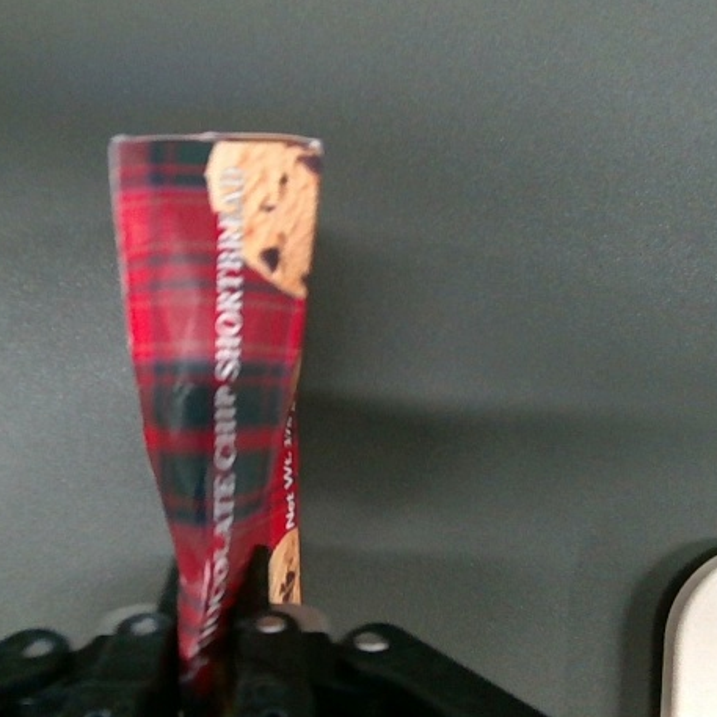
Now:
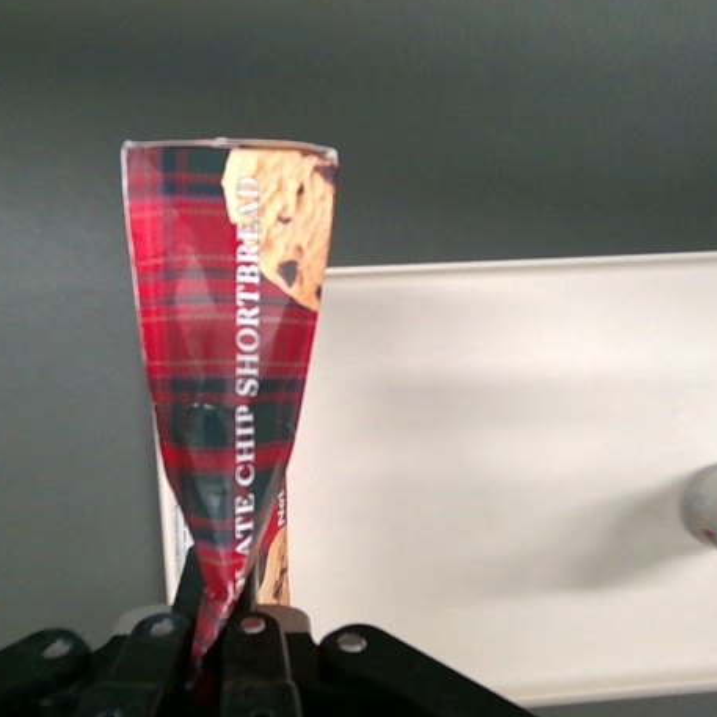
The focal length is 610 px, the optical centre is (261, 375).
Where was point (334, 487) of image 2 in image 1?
out of view
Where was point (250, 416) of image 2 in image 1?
moved
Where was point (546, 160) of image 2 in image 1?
out of view
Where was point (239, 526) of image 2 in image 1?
moved
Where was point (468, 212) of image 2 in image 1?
out of view
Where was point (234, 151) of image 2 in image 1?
moved
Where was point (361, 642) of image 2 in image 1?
on the gripper
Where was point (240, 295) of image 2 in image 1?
moved
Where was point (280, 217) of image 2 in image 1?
moved
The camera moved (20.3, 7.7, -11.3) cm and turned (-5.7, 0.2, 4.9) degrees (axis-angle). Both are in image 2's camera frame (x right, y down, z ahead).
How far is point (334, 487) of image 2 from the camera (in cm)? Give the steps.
Match in image 1: out of view, so can't triangulate
Depth by eye ~ 34.9 cm
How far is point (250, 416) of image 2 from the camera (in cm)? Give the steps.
Match in image 1: it moved, so can't triangulate
Depth by eye ~ 11.4 cm
